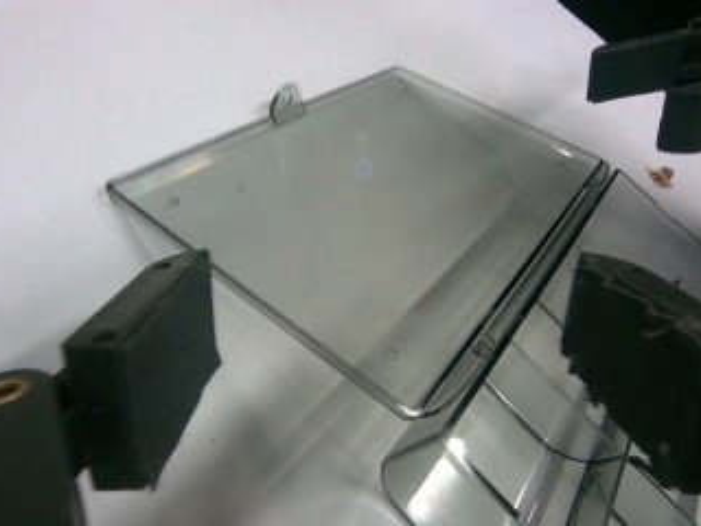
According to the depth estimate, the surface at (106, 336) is 0.067 m from the camera.
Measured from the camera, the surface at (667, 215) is 0.321 m away.
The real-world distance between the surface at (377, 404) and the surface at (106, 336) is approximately 0.109 m.
